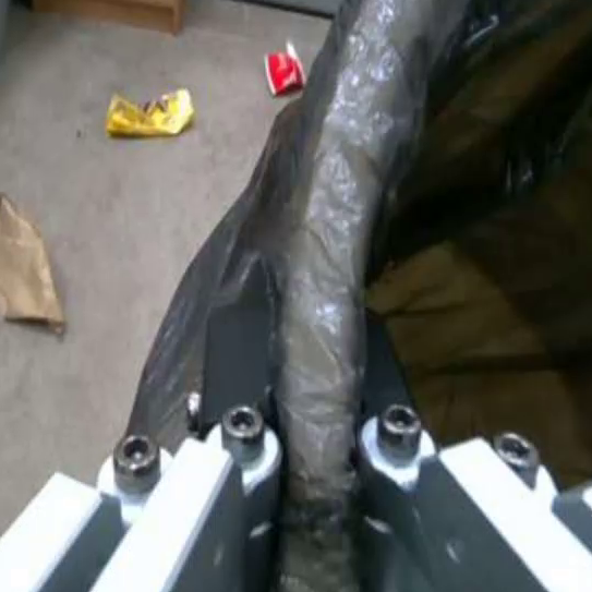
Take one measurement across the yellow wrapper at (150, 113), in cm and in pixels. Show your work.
Physical size ≈ 17.8 cm
Edges: (107, 115), (193, 112)
Apparent size = sqrt((193 - 107)^2 + (115 - 112)^2) = 86 px
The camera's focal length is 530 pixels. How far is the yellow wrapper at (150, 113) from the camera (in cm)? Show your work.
Distance = focal length * physical size / apparent size = 530 * 17.8 / 86 = 109.7 cm
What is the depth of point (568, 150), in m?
0.188
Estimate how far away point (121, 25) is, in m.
1.401
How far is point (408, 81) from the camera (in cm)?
11.3
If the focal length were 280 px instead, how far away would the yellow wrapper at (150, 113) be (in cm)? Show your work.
Distance = focal length * physical size / apparent size = 280 * 17.8 / 86 = 58.0 cm
